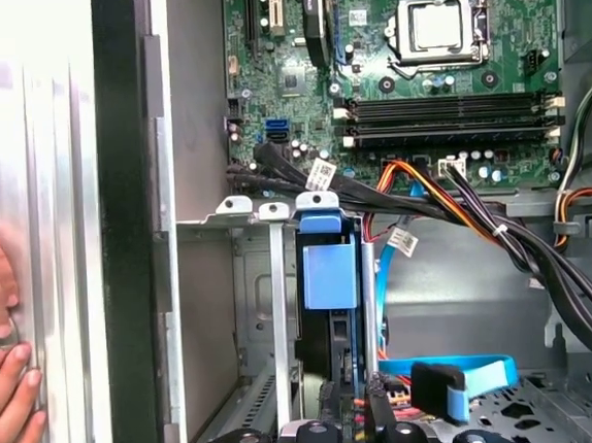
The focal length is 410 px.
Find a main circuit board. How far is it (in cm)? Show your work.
Pixel: (277, 89)
Endpoints: (228, 88), (559, 88)
Apparent span = 559 − 228 = 331 px
Actual span ≈ 24.4 cm
Distance = focal length × actual span / apparent span = 410 × 24.4 / 331 = 30.2 cm
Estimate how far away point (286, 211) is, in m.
0.168
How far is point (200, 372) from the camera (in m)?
0.234
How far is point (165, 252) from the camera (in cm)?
16.0
